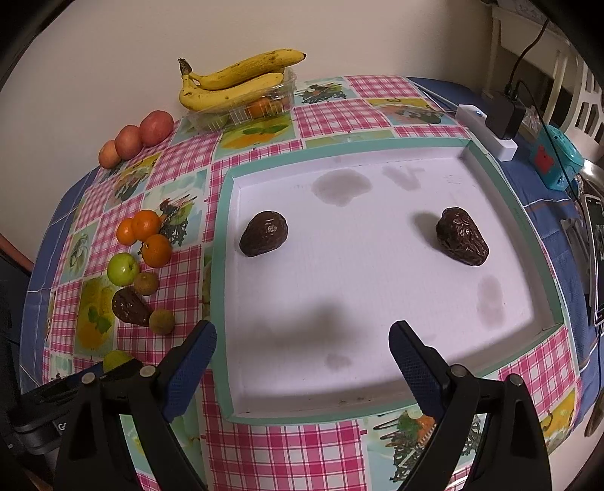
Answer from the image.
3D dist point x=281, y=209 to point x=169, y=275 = 135mm
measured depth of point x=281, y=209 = 220mm
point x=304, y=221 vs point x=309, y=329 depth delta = 43mm
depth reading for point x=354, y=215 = 204mm
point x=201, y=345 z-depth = 90mm
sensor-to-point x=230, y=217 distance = 214mm
